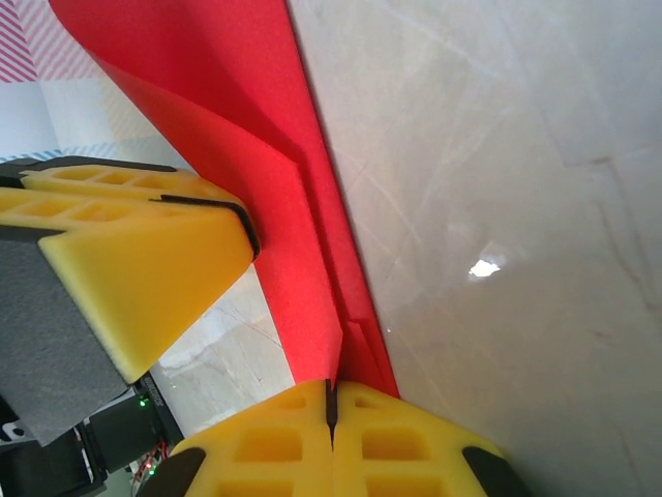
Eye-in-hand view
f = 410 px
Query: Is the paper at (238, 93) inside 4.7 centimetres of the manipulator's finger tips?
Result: no
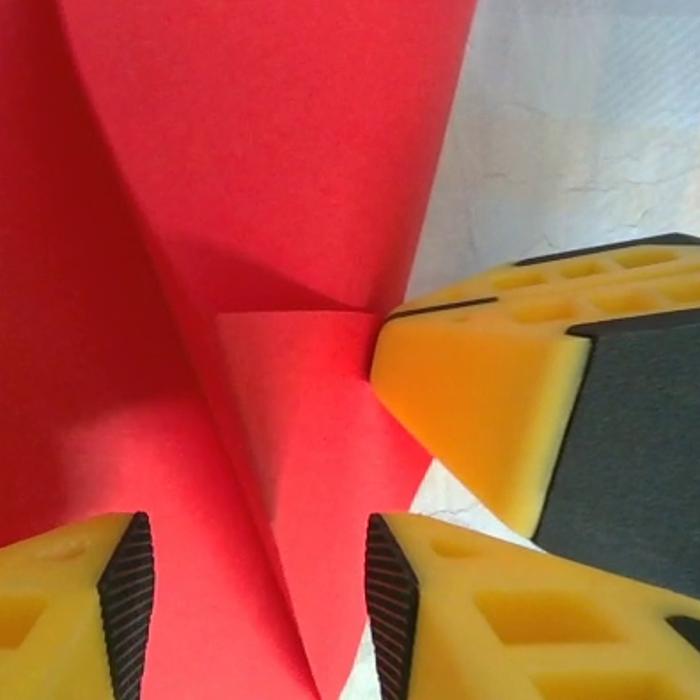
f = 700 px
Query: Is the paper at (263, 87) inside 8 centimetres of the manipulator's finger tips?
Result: yes
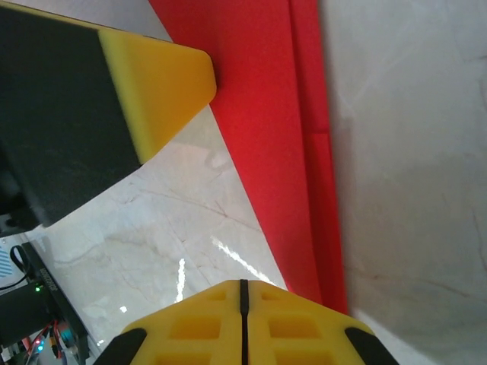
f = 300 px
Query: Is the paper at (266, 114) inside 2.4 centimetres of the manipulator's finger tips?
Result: no
